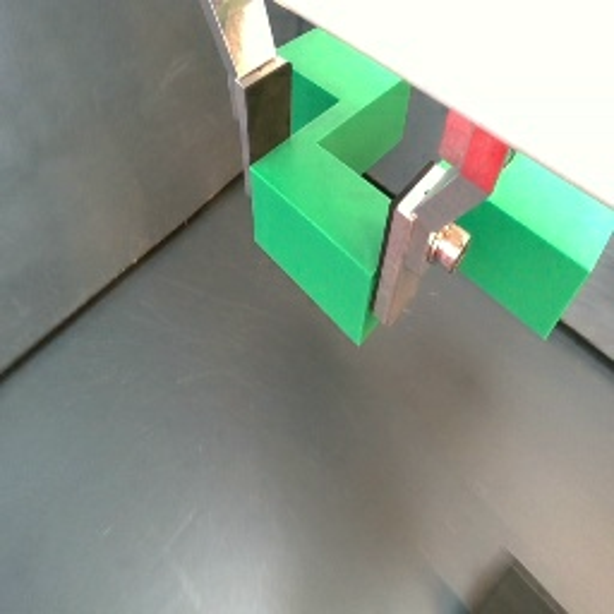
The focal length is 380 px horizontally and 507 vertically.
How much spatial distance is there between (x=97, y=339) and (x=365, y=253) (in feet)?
0.70

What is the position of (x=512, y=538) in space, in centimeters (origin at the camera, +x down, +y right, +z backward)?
(9.6, 11.9, -20.8)

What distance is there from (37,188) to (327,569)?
0.841 ft

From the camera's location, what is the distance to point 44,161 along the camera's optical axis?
24.9 cm

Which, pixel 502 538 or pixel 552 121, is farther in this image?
pixel 502 538

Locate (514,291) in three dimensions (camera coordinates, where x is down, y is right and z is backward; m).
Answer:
(-0.006, 0.089, -0.155)

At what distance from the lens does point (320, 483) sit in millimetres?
221

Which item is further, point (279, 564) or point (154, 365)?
point (154, 365)

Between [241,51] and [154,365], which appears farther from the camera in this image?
[154,365]

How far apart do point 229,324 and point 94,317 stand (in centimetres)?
9.8

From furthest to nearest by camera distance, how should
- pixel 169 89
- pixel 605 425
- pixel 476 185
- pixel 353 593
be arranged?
pixel 169 89 → pixel 605 425 → pixel 353 593 → pixel 476 185

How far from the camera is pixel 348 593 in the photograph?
19.6cm

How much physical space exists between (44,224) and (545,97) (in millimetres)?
286

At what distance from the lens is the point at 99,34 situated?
26.3 centimetres

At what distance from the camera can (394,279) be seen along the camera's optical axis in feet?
0.40

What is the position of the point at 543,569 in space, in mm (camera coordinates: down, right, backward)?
(106, 132, -202)

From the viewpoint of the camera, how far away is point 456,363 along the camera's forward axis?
0.845 feet

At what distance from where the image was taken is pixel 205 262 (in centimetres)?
29.5

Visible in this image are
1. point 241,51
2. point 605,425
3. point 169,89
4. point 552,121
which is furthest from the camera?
point 169,89

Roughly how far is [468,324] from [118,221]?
0.863 feet

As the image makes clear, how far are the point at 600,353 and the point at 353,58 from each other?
229mm

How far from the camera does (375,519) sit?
213 millimetres

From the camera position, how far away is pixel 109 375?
251mm
